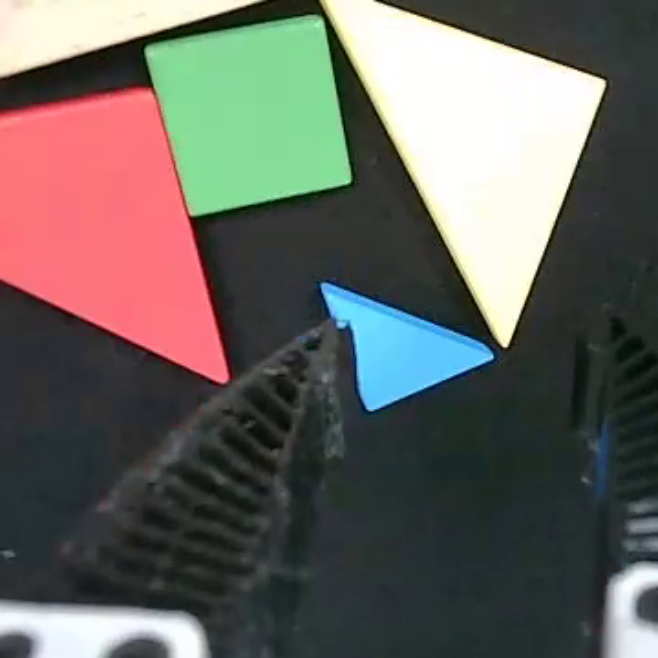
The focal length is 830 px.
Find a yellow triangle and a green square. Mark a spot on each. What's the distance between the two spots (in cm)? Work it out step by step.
Yellow triangle: pixel (477, 139), depth ≈ 18.7 cm
Green square: pixel (251, 112), depth ≈ 17.0 cm
Difference in the image plane ≈ 4.8 cm
Depth difference = 18.7 − 17.0 = 1.7 cm
Total distance = √(difference in the image plane² + depth difference²) = √(4.8² + 1.7²) = 5.1 cm
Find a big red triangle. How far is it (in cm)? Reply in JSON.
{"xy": [50, 222], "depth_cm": 16.6}
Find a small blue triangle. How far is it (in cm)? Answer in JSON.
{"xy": [399, 351], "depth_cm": 19.7}
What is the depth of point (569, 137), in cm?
19.6
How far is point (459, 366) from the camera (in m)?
0.204
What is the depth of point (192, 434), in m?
0.101
